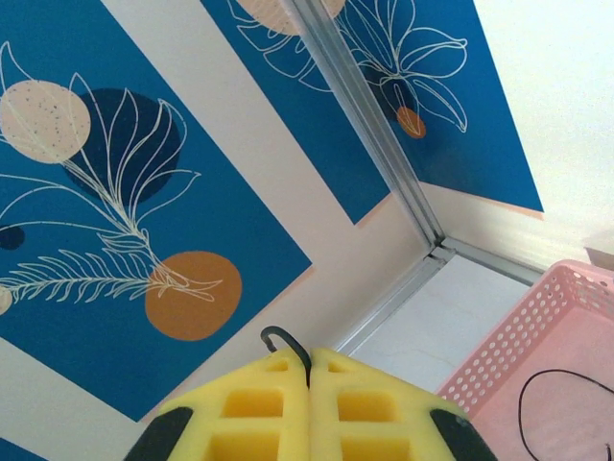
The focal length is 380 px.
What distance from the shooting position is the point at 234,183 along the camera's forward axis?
605mm

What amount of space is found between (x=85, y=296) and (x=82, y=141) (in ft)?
0.743

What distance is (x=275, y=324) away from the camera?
2.309 feet

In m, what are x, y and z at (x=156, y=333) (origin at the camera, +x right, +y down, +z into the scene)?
(-0.244, 0.170, 0.618)

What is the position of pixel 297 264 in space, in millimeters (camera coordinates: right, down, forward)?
(-13, 62, 689)

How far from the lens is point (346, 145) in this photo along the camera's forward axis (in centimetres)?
66.5

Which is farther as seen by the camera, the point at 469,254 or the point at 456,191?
the point at 469,254

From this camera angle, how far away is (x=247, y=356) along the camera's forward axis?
0.697 m

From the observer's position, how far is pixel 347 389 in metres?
0.072

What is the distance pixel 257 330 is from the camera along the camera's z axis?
2.272 ft

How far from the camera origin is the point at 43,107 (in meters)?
0.481

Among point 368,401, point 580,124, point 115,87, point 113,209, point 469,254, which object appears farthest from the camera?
point 469,254

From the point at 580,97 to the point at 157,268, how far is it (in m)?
0.574

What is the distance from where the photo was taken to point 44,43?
18.29 inches

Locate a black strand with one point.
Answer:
(288,338)

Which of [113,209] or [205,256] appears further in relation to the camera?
[205,256]

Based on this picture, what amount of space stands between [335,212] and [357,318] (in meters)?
0.235

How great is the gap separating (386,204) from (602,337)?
389mm
